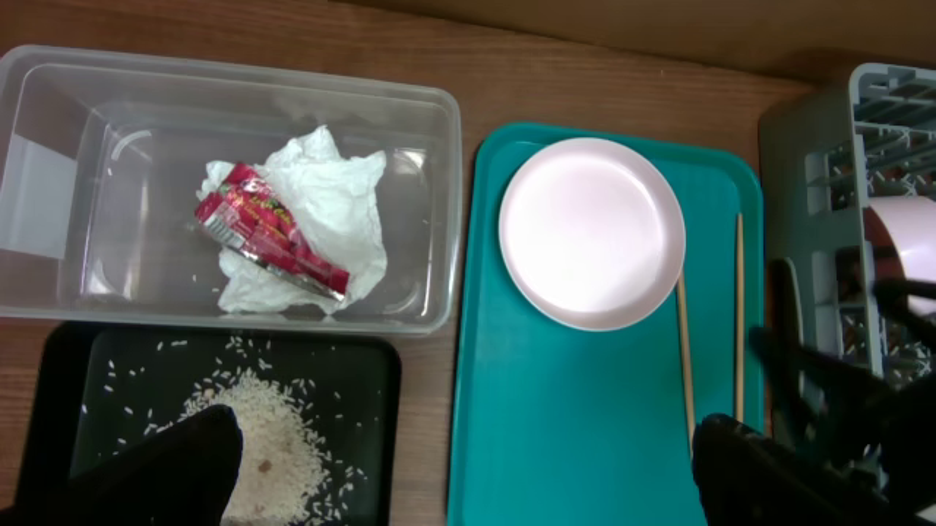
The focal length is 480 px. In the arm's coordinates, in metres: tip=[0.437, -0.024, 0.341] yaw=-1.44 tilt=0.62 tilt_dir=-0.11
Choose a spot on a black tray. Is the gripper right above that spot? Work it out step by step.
Black tray: at (353, 364)
Going straight down, the gripper lands at: (401, 354)
Offset right in the picture ≈ -0.042 m
Offset up in the picture ≈ -0.009 m
Picture right, in the arm's axes = (cos(yaw), sin(yaw)) = (cos(-1.44), sin(-1.44)) = (0.130, -0.991)
Picture up, in the arm's axes = (-sin(yaw), cos(yaw)) = (0.991, 0.130)
Move = offset right × picture right + offset up × picture up = -0.042 × (0.130, -0.991) + (-0.009) × (0.991, 0.130) = (-0.014, 0.040) m
Goal = tip + move = (0.437, -0.024) + (-0.014, 0.040) = (0.423, 0.016) m
Distance to move = √((-0.014)² + 0.040²) = 0.042 m
Lined up (within 0.02 m)? 0.042 ≥ 0.02, so no
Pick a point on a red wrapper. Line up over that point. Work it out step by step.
Red wrapper: at (242, 214)
Going straight down, the gripper lands at: (401, 354)
Offset right in the picture ≈ -0.132 m
Offset up in the picture ≈ 0.112 m
Picture right, in the arm's axes = (cos(yaw), sin(yaw)) = (cos(-1.44), sin(-1.44)) = (0.130, -0.991)
Picture up, in the arm's axes = (-sin(yaw), cos(yaw)) = (0.991, 0.130)
Move = offset right × picture right + offset up × picture up = -0.132 × (0.130, -0.991) + 0.112 × (0.991, 0.130) = (0.094, 0.145) m
Goal = tip + move = (0.437, -0.024) + (0.094, 0.145) = (0.531, 0.121) m
Distance to move = √(0.094² + 0.145²) = 0.173 m
Lined up before the move (within 0.02 m)? 0.173 ≥ 0.02, so no
